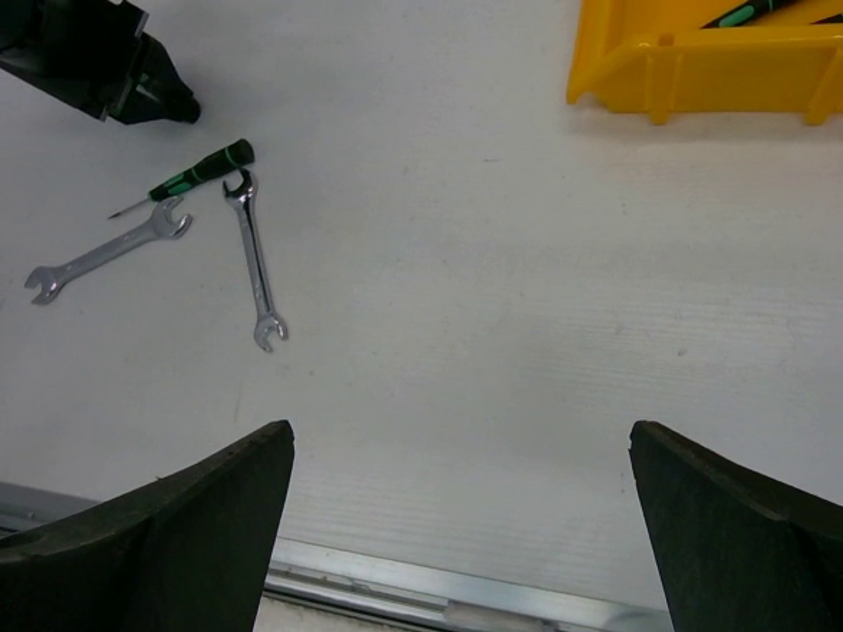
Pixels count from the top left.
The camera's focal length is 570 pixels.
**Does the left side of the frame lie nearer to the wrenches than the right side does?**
yes

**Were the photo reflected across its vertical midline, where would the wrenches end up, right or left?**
right

